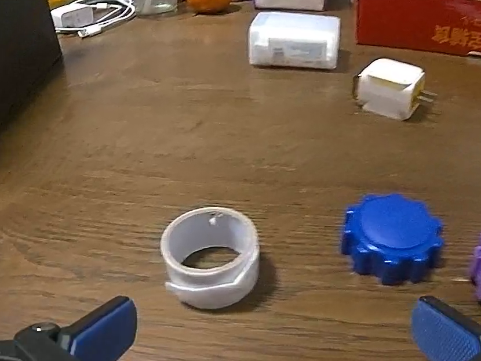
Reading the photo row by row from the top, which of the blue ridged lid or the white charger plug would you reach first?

the white charger plug

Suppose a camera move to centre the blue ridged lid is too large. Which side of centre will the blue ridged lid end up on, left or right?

left

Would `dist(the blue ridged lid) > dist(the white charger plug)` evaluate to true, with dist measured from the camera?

no

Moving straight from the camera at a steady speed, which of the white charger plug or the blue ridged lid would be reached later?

the white charger plug

